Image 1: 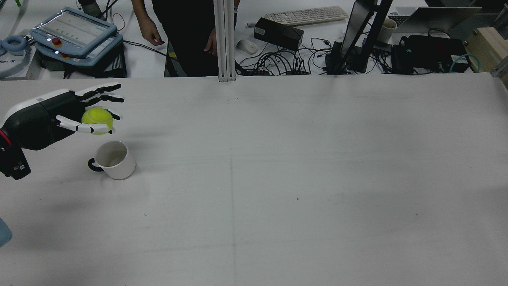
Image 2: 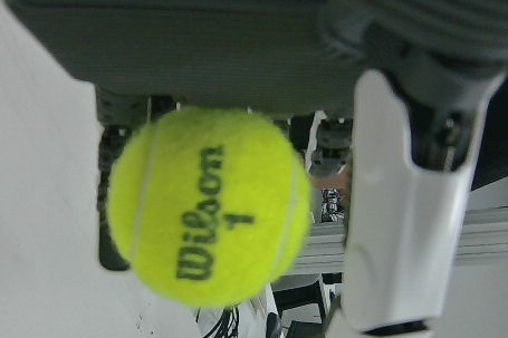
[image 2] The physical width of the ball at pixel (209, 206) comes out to 48 millimetres.
